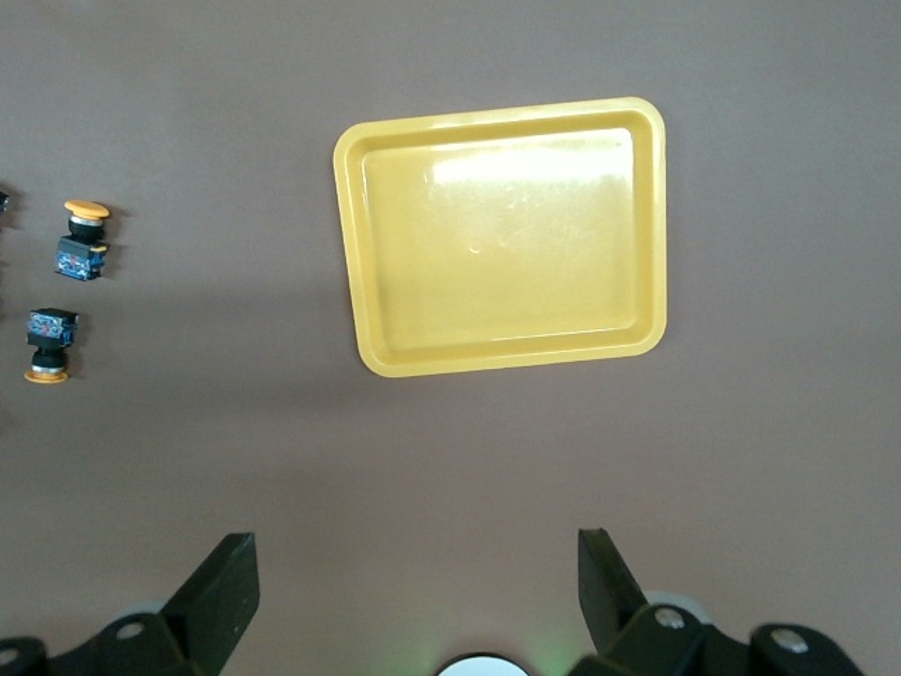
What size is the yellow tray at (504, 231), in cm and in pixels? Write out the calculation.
Real size: about 33.3 cm
Edges: (345, 252), (664, 223)
Size in the image = sqrt((664 - 345)^2 + (252 - 223)^2) = 320 px
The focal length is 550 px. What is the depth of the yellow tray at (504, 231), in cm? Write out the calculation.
Depth = focal length * real size / size in the image = 550 * 33.3 / 320 = 57.2 cm
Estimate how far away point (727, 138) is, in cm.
56.2
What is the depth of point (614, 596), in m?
0.114
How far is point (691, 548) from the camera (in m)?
0.669
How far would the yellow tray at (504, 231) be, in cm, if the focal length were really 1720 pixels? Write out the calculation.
Depth = focal length * real size / size in the image = 1720 * 33.3 / 320 = 179.0 cm
